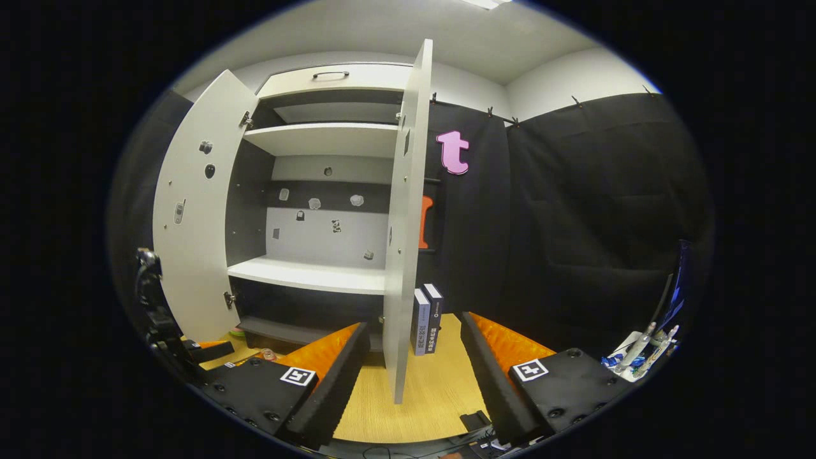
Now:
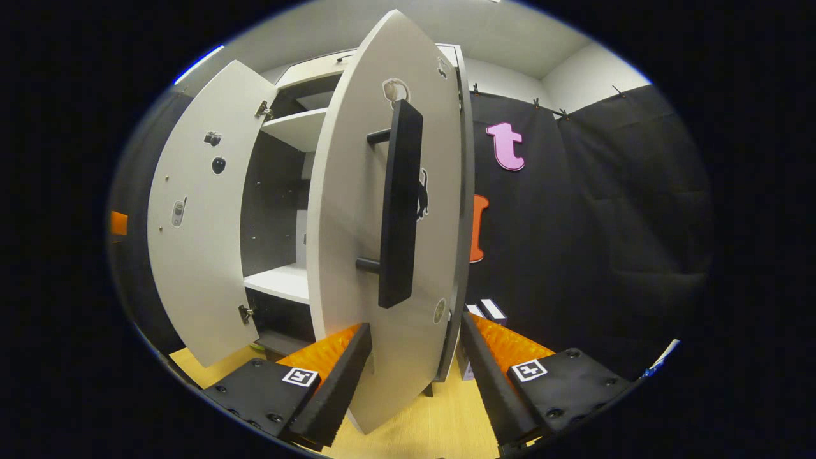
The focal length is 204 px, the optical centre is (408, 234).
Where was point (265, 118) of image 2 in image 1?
[247, 128]
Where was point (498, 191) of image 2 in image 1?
[442, 192]
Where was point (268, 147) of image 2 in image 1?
[245, 153]
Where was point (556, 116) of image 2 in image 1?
[507, 124]
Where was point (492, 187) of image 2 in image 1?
[437, 189]
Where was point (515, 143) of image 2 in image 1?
[461, 149]
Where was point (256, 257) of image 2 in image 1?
[235, 250]
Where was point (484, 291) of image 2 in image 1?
[427, 277]
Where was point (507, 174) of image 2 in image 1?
[451, 178]
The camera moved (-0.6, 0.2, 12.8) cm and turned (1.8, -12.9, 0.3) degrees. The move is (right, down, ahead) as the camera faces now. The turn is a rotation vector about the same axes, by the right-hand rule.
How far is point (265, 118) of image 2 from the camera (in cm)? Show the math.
In image 1: (247, 128)
Lens distortion: too large to triangulate
Depth ≈ 33.7 cm
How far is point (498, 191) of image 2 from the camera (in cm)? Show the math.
In image 1: (442, 192)
Lens distortion: too large to triangulate
Depth ≈ 78.9 cm
